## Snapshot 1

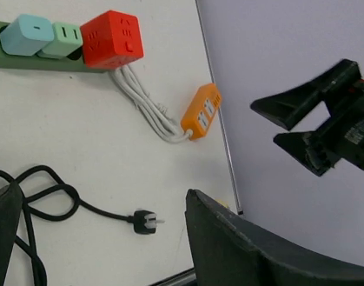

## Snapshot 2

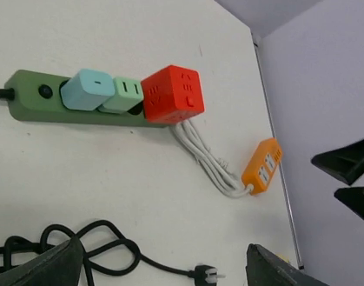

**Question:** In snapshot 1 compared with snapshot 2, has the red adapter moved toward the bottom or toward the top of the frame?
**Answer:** Toward the top

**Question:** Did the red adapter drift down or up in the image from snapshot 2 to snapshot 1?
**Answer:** Up

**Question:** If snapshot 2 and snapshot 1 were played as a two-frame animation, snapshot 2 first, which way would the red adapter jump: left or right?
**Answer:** Left

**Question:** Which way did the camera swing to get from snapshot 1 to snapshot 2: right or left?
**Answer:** Left

